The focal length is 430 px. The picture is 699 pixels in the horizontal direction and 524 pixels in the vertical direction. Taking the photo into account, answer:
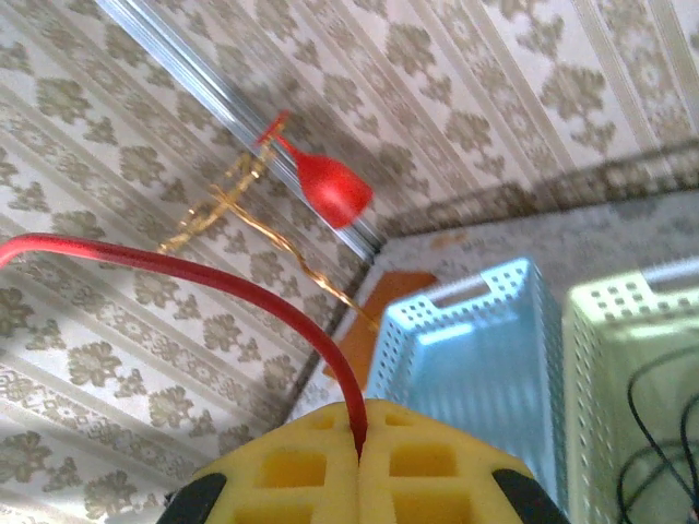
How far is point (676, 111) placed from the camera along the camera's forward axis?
427mm

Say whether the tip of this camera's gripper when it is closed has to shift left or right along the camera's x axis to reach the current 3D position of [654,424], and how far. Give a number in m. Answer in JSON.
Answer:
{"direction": "right", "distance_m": 0.249}

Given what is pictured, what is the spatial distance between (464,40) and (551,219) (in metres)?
0.267

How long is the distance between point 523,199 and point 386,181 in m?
0.235

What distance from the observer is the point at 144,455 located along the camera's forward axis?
64.6 cm

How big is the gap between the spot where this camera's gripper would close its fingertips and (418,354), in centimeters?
50.5

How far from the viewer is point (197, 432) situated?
0.696m

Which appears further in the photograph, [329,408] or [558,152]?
[558,152]

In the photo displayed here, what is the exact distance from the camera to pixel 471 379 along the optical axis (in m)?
0.506

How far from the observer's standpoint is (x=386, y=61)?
1.798 feet

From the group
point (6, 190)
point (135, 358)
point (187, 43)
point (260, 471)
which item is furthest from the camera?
point (187, 43)

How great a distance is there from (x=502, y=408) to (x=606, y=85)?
357 millimetres

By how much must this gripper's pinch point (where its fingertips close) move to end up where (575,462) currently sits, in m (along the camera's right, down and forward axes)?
(0.156, 0.107, 0.206)

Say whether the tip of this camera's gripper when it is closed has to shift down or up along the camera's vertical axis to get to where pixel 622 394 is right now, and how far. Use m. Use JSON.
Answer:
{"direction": "down", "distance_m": 0.084}

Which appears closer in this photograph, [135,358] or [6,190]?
[6,190]

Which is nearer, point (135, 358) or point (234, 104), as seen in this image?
point (135, 358)

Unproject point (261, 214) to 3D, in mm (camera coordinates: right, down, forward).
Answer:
(-170, -88, 796)

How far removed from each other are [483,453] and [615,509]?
0.345 metres

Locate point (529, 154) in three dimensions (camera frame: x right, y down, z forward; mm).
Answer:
(232, -141, 557)

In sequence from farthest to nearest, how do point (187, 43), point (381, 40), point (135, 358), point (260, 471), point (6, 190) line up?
point (187, 43)
point (135, 358)
point (6, 190)
point (381, 40)
point (260, 471)

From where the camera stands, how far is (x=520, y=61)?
1.523 ft

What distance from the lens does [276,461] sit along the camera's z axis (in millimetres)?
70

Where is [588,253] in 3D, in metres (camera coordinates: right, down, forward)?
(0.284, -0.010, 0.510)

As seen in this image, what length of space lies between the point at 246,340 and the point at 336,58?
0.484 meters

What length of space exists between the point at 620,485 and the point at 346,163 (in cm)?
59.6

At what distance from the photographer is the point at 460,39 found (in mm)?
477

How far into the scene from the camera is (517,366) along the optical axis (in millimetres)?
475
